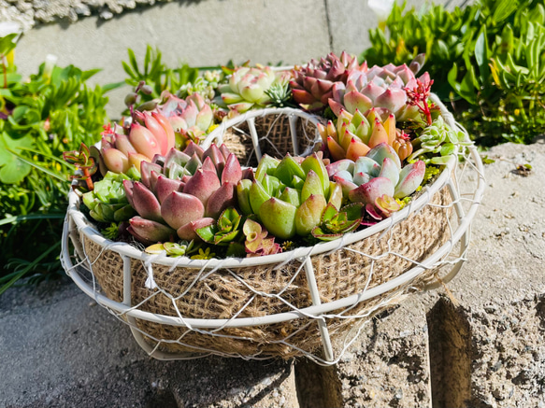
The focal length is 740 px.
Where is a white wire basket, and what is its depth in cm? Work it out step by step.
Pixel: (289, 279)
Edges: (98, 302), (468, 231)
Size in the image = sqrt((468 - 98)**2 + (302 - 231)**2) = 377 px
Real size ~ 27.6 cm
Depth = focal length * real size / size in the image = 740 * 27.6 / 377 = 54.2 cm
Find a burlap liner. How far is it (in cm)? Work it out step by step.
Pixel: (269, 281)
Edges: (109, 298), (449, 236)
Size in the image = sqrt((449 - 109)**2 + (298 - 236)**2) = 346 px
Real size ~ 25.0 cm
Depth = focal length * real size / size in the image = 740 * 25.0 / 346 = 53.5 cm
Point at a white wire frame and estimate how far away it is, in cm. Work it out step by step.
Pixel: (300, 252)
Edges: (79, 286), (472, 218)
Size in the image = sqrt((472 - 79)**2 + (286 - 218)**2) = 399 px
Real size ~ 29.2 cm
Depth = focal length * real size / size in the image = 740 * 29.2 / 399 = 54.2 cm
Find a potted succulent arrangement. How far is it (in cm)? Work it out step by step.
Pixel: (265, 206)
Edges: (66, 265), (467, 142)
Size in the image = sqrt((467 - 66)**2 + (265 - 142)**2) = 419 px
Real size ~ 31.2 cm
Depth = focal length * real size / size in the image = 740 * 31.2 / 419 = 55.1 cm
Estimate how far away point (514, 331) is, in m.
0.66
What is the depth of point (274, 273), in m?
0.51
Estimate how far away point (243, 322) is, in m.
0.52
